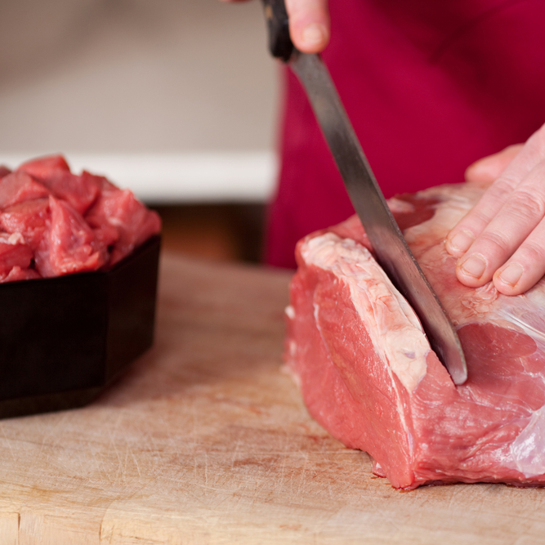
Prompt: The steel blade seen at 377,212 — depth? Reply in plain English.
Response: The camera sees the steel blade seen at 377,212 at a depth of 625 mm.

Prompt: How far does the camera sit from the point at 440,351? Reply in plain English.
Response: From where the picture was taken, the point at 440,351 is about 593 mm away.

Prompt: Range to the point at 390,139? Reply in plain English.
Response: From the viewpoint of this photo, the point at 390,139 is 892 mm away.

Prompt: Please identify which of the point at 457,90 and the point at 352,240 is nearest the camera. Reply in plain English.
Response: From the camera's viewpoint, the closer of the point at 457,90 and the point at 352,240 is the point at 352,240.

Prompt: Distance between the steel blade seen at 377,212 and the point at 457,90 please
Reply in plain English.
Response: The steel blade seen at 377,212 and the point at 457,90 sit about 244 mm from each other.

